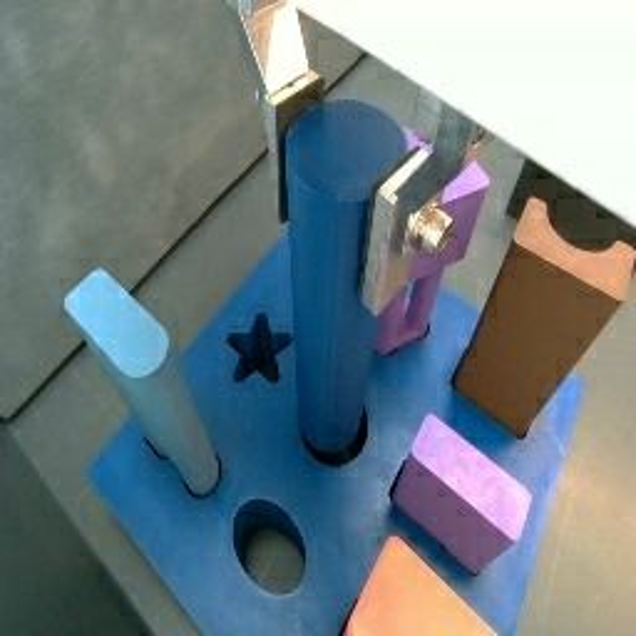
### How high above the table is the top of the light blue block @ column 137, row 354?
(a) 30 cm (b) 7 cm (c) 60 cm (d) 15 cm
(d) 15 cm

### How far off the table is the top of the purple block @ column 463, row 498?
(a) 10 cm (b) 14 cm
(a) 10 cm

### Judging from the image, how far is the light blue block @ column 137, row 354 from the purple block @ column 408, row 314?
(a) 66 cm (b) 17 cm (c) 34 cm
(b) 17 cm

